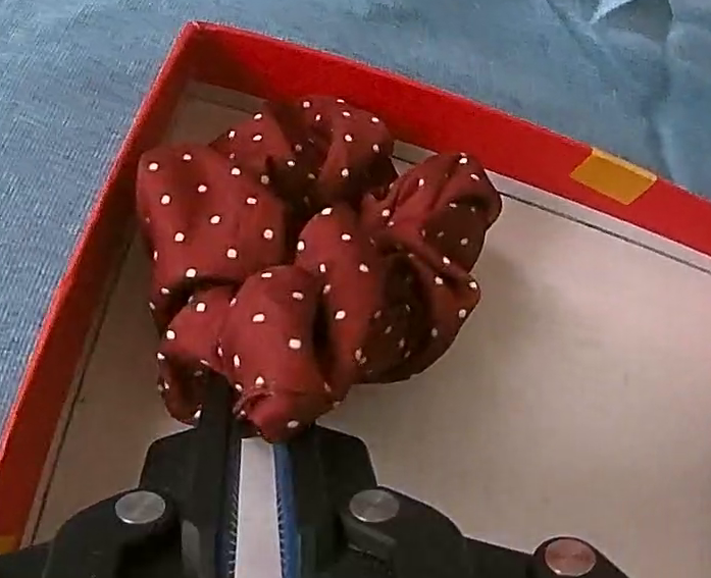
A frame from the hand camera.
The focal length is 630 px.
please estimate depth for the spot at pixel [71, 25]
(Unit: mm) 158 millimeters
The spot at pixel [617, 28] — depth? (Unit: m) 0.23 meters
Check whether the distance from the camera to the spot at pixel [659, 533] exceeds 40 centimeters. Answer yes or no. no
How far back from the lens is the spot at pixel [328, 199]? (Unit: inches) 5 inches
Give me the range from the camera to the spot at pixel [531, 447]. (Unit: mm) 153 millimeters
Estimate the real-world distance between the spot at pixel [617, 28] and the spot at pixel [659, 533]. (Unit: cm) 19 centimeters
